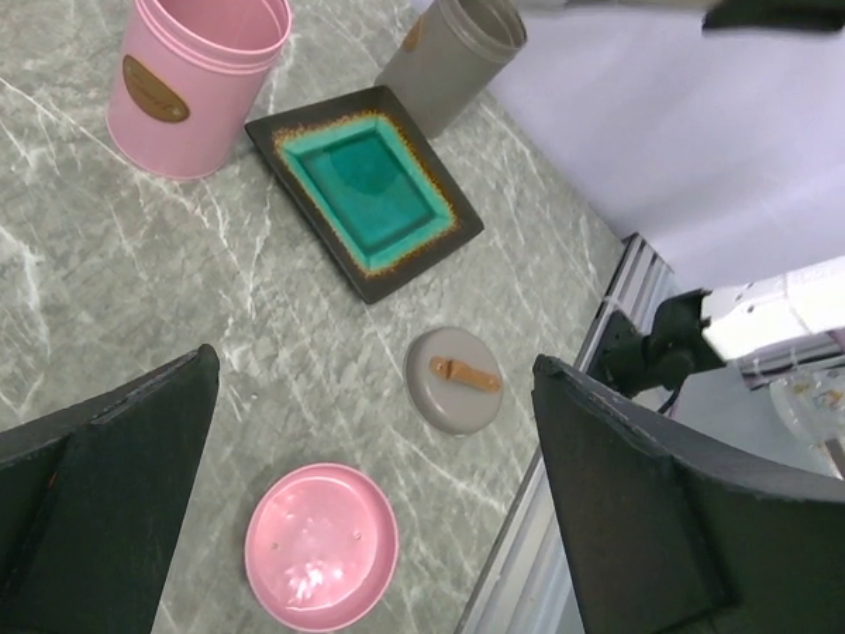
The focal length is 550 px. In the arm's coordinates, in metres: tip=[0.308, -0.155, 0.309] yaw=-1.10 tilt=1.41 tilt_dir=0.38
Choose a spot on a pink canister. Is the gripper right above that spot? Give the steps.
Pink canister: at (242, 24)
Going straight down, the gripper lands at: (164, 505)
Error right in the picture ≈ -0.033 m (as if seen from straight overhead; perspective puts the point's pixel right of the landing spot)
Error up in the picture ≈ 0.347 m
Picture right, in the arm's axes = (cos(yaw), sin(yaw)) = (cos(-1.10), sin(-1.10)) = (0.454, -0.891)
Picture up, in the arm's axes = (-sin(yaw), cos(yaw)) = (0.891, 0.454)
Move = error right × picture right + error up × picture up = -0.033 × (0.454, -0.891) + 0.347 × (0.891, 0.454) = (0.294, 0.187) m
Goal = tip + move = (0.308, -0.155) + (0.294, 0.187) = (0.602, 0.032) m
Length of the move = √(0.294² + 0.187²) = 0.348 m
Lined up (within 0.02 m)? 0.348 ≥ 0.02, so no
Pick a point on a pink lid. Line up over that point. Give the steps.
Pink lid: at (320, 548)
Going straight down, the gripper lands at: (164, 505)
Error right in the picture ≈ 0.115 m
Error up in the picture ≈ -0.021 m
Picture right, in the arm's axes = (cos(yaw), sin(yaw)) = (cos(-1.10), sin(-1.10)) = (0.454, -0.891)
Picture up, in the arm's axes = (-sin(yaw), cos(yaw)) = (0.891, 0.454)
Move = error right × picture right + error up × picture up = 0.115 × (0.454, -0.891) + (-0.021) × (0.891, 0.454) = (0.033, -0.112) m
Goal = tip + move = (0.308, -0.155) + (0.033, -0.112) = (0.341, -0.267) m
Length of the move = √(0.033² + (-0.112)²) = 0.117 m
Lined up before moving (within 0.02 m)? 0.117 ≥ 0.02, so no
